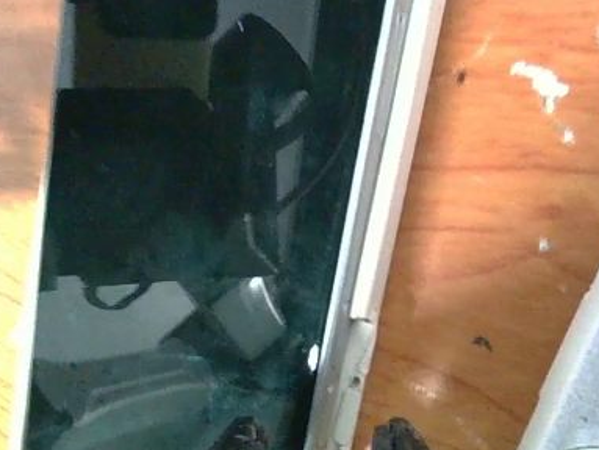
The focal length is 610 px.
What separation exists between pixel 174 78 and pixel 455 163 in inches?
2.00

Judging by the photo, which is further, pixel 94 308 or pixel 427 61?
pixel 94 308

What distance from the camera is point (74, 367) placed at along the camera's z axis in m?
0.123

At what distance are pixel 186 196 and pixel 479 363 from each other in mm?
58

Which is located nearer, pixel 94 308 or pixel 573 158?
pixel 573 158

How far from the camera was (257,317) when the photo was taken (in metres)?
0.104

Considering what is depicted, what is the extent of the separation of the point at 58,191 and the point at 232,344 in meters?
0.048

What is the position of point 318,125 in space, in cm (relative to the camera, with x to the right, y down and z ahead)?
(0.3, -1.6, 9.7)

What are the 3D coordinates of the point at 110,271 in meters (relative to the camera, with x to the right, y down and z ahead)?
(-0.036, 0.009, 0.118)

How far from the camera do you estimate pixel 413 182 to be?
105mm

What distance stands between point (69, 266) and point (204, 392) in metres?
0.038

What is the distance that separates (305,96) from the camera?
9.8cm

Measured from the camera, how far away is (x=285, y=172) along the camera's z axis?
0.100 m

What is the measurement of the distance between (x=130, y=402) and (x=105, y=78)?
6.1 cm

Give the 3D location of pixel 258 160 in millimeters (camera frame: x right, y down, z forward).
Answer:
(-7, -11, 102)

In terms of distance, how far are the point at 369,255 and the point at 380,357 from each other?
2.1 centimetres

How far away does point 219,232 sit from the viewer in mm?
106

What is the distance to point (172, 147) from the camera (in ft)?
0.358

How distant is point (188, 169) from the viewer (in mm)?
108

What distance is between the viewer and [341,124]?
96mm

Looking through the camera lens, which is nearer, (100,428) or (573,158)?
(573,158)
